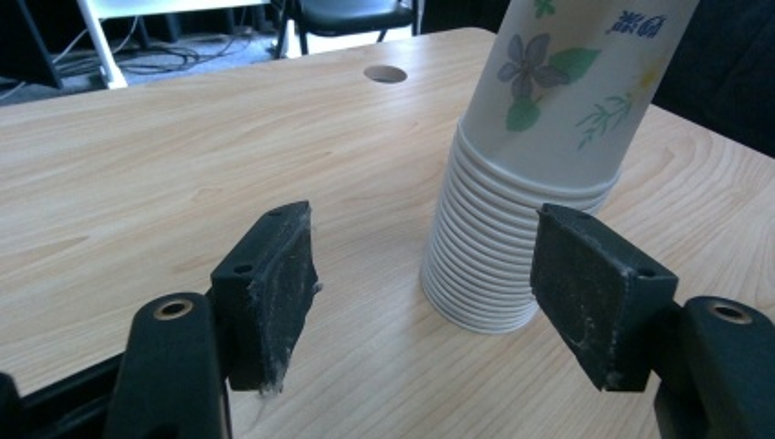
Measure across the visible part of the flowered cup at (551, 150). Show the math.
Actual span: about 6.5 cm
Edges: (467, 112), (615, 179)
Span in pixels = sqrt((615 - 467)^2 + (179 - 112)^2) = 162 px
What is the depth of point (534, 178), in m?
0.15
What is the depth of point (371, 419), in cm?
17.9
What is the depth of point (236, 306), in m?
0.07
